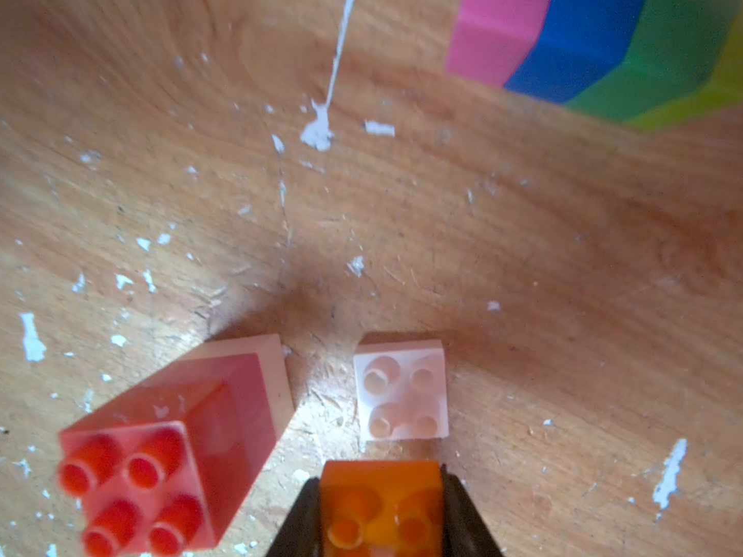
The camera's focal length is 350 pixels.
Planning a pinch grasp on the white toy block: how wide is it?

Approximately 3.2 cm.

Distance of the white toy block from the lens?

It's roughly 12.7 cm from the lens.

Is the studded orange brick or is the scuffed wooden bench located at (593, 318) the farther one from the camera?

I'd go with the scuffed wooden bench.

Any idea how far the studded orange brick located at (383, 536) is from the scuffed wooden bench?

I get 9.6 cm.

